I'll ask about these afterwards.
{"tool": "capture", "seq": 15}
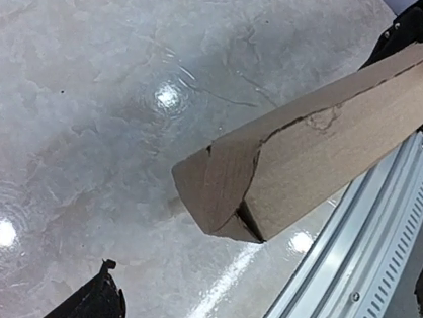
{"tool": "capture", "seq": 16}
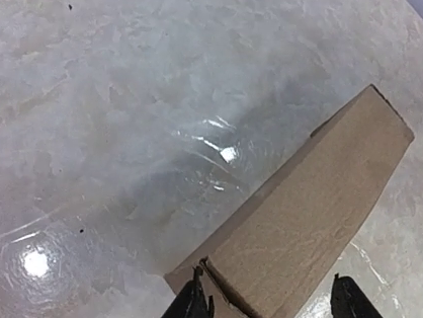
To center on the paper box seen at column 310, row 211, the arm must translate right.
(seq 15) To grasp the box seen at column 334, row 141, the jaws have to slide right.
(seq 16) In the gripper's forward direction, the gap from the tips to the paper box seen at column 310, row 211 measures 7.9 cm.
